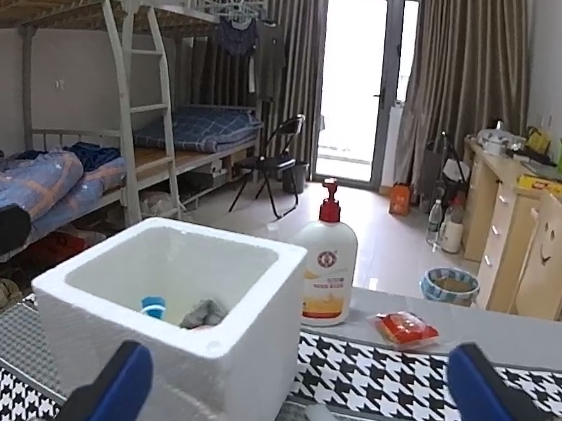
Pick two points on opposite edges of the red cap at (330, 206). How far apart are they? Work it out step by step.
Physical size ≈ 5.2 cm
Edge pixels: (329, 222), (332, 179)
Size in the image = √((332 - 329)² + (222 - 179)²) = 43 px
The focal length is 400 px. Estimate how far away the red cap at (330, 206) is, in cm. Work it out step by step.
Distance = focal length × physical size / size in the image = 400 × 5.2 / 43 = 48.4 cm
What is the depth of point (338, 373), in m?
0.433
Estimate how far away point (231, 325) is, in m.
0.240
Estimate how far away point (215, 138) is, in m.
3.125
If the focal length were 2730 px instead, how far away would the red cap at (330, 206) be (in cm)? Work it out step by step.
Distance = focal length × physical size / size in the image = 2730 × 5.2 / 43 = 330.1 cm
